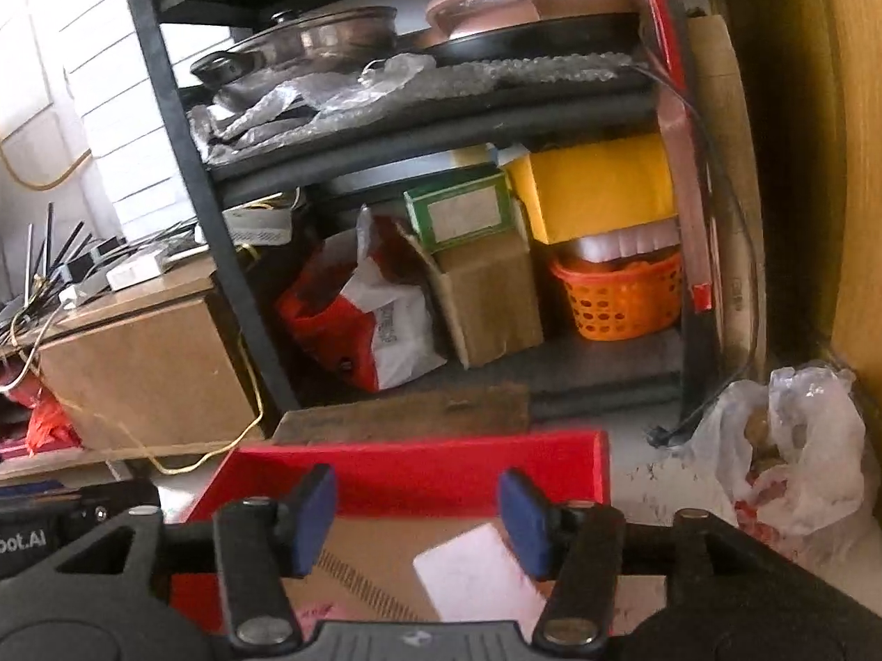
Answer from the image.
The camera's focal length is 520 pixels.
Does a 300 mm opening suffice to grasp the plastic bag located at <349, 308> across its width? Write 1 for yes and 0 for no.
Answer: 1
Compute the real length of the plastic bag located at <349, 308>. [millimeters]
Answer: 249 mm
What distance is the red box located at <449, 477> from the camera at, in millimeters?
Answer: 349 mm
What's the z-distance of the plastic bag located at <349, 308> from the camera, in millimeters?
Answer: 674 mm
